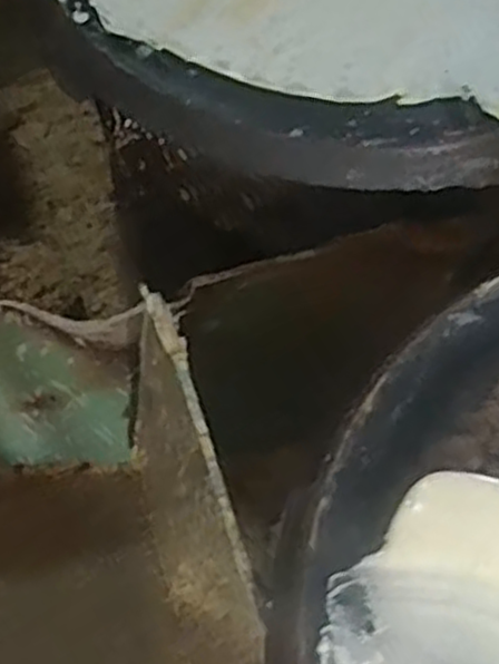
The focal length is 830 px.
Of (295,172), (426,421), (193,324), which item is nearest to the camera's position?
(426,421)

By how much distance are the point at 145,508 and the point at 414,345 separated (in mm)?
758

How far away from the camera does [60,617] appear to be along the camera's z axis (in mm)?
1198

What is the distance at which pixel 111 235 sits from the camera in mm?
1325

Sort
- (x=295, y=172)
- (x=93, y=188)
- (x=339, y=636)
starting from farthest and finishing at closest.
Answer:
(x=93, y=188)
(x=295, y=172)
(x=339, y=636)

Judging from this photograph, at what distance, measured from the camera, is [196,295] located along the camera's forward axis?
905 mm

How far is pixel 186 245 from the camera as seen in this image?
0.91 meters

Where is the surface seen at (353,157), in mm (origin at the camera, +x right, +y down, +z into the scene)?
(86, -145, 682)

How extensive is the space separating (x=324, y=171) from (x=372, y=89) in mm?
85

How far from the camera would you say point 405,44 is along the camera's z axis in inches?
27.85

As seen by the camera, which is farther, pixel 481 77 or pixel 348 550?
pixel 481 77

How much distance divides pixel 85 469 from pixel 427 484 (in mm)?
837

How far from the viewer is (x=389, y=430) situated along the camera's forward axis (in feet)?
1.88

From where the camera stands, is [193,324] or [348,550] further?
[193,324]

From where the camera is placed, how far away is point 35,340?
94.5 centimetres

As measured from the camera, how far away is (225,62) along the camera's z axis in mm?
697

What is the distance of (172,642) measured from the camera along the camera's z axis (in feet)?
3.88

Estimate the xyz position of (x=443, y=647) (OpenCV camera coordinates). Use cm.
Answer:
(11.6, 18.8, 50.6)

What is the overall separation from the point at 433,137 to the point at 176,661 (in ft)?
2.70

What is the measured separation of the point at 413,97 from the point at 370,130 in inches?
2.06

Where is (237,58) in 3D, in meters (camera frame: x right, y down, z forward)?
(-0.010, -0.235, 0.699)

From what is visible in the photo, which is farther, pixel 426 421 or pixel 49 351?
pixel 49 351

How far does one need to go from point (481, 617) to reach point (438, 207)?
409mm
